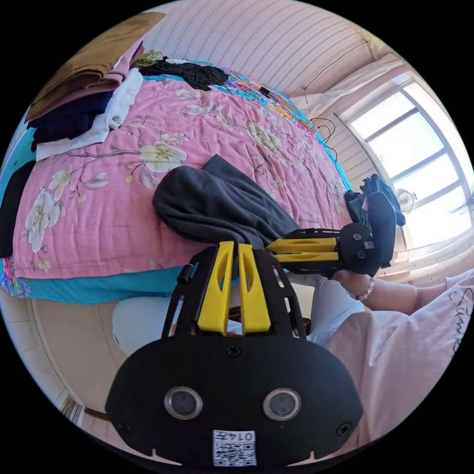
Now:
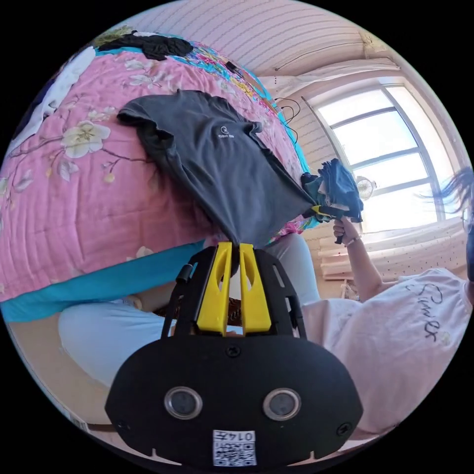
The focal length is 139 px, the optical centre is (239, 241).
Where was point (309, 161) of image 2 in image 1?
[350, 178]
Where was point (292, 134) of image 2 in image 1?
[331, 152]
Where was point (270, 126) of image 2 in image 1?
[311, 148]
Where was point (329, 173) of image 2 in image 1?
[370, 189]
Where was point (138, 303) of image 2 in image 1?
hidden
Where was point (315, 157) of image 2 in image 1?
[356, 173]
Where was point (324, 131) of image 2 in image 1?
[360, 145]
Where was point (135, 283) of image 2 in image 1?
hidden
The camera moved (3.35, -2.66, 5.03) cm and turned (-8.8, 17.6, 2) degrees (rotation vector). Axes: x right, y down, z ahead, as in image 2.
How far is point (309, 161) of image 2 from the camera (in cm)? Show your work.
Same point in image 1: (350, 178)
Lens distortion: too large to triangulate
Estimated depth ≈ 148.9 cm
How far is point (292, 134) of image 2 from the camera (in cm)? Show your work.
Same point in image 1: (331, 152)
Lens distortion: too large to triangulate
Estimated depth ≈ 96.8 cm
